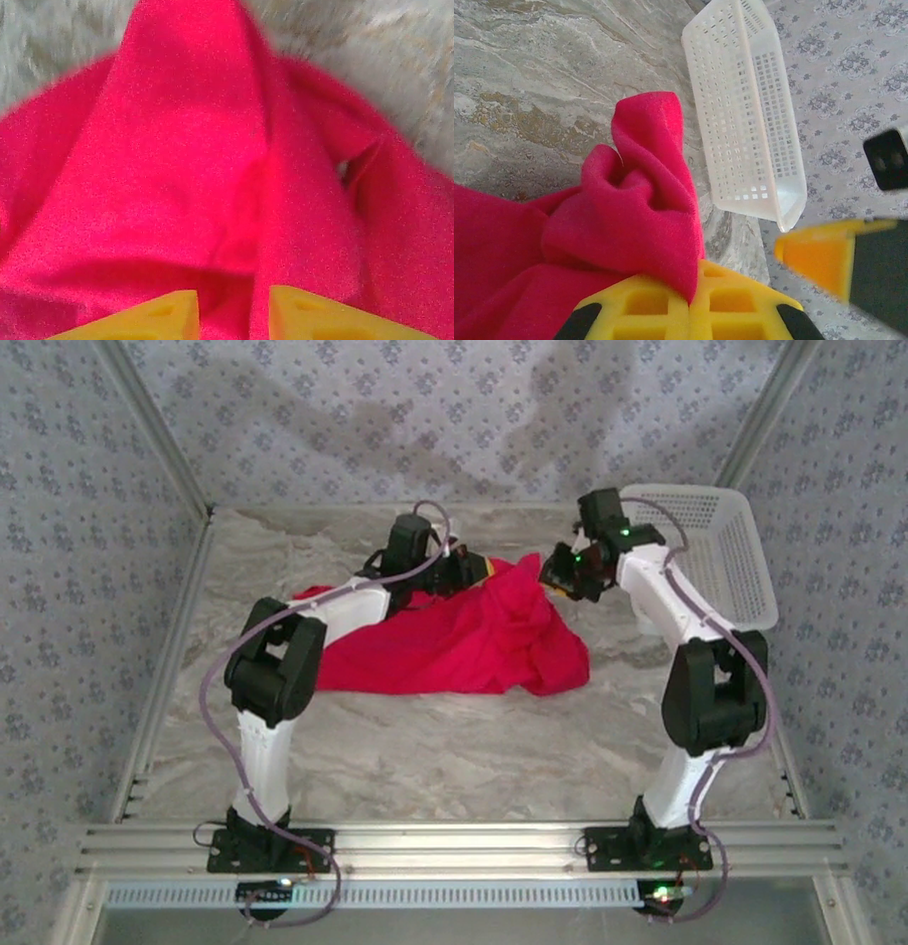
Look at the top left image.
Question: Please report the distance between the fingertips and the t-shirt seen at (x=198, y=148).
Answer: 7.1 centimeters.

